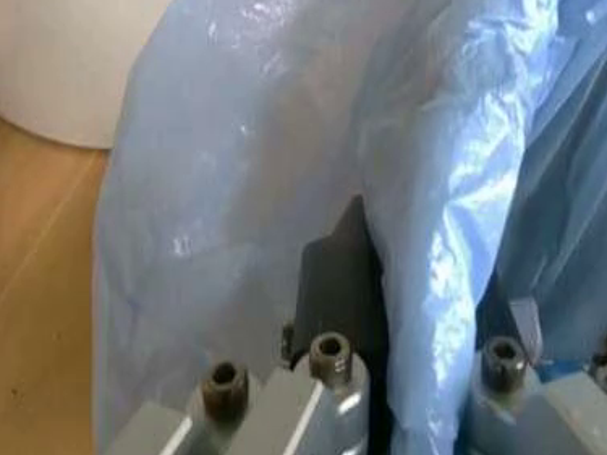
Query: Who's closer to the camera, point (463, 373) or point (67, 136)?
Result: point (463, 373)
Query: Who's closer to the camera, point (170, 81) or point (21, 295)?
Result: point (170, 81)
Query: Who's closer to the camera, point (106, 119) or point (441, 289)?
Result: point (441, 289)
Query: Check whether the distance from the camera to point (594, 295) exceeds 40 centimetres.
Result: no
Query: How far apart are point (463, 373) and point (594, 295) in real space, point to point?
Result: approx. 17.1 centimetres
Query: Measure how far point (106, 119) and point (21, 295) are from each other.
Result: approx. 11.2 centimetres
